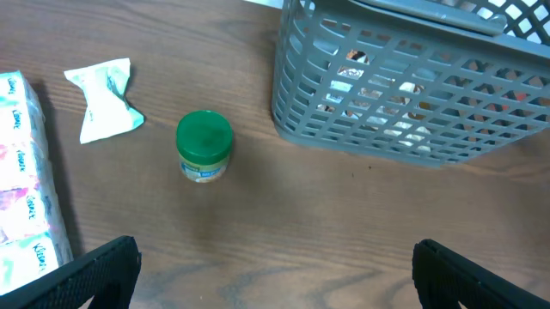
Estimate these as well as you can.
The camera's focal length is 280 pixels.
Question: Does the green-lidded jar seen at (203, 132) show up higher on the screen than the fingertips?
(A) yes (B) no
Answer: (A) yes

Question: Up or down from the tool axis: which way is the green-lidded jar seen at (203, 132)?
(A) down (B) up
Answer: (A) down

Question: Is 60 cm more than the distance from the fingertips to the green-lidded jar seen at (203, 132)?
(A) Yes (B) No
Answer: (A) Yes

